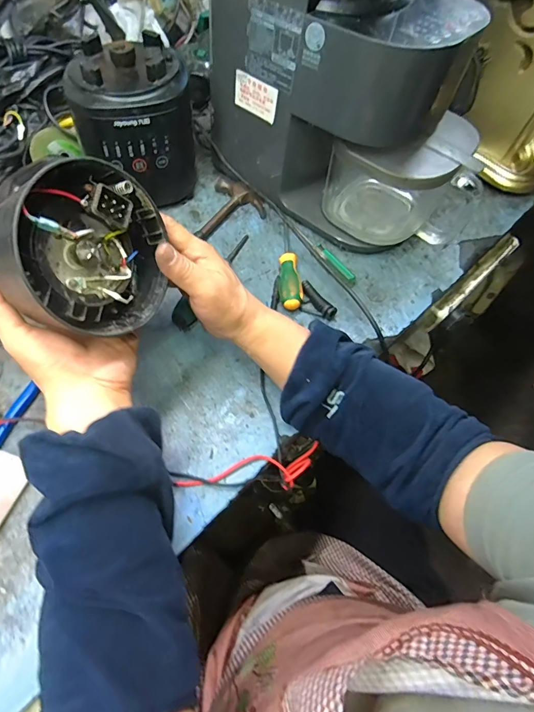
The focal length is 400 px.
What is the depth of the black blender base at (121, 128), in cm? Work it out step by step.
Edges: (156, 34), (157, 206)
True size ≈ 24.6 cm
Apparent size = √((157 − 156)² + (206 − 34)²) = 172 px
Depth = focal length × true size ÷ apparent size = 400 × 24.6 ÷ 172 = 57.2 cm
